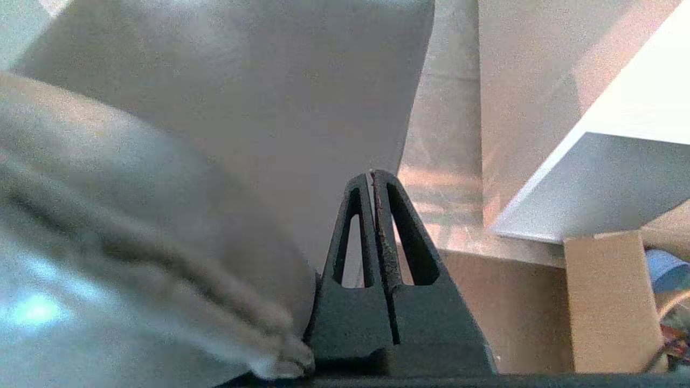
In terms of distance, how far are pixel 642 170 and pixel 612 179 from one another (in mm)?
45

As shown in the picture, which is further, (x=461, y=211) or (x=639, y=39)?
(x=461, y=211)

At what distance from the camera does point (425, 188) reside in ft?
2.980

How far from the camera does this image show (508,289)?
2.574 ft

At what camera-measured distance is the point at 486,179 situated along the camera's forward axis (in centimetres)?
82.3

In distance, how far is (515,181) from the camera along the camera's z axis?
63.1 cm

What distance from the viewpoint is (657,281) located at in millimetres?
622

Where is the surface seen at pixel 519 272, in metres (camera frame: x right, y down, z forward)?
(0.396, 0.178, 0.804)

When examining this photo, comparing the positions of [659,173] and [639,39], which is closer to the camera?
[639,39]

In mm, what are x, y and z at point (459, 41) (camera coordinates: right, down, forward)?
(378, -529, 1189)

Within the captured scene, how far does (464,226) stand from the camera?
85.9cm

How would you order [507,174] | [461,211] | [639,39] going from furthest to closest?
[461,211]
[507,174]
[639,39]

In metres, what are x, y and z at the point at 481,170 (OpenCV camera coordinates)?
(0.359, -0.070, 0.941)

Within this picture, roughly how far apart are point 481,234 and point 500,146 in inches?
8.72

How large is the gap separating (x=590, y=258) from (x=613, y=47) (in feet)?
1.337

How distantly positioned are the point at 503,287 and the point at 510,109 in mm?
398

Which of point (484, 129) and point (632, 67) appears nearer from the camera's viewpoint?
point (632, 67)

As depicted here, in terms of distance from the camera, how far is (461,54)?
115.7 cm

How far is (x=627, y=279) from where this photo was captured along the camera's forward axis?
0.593 meters

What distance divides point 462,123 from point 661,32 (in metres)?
0.683

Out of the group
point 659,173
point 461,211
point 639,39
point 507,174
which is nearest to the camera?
point 639,39

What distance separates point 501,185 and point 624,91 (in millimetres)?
339

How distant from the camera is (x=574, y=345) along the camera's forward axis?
594mm
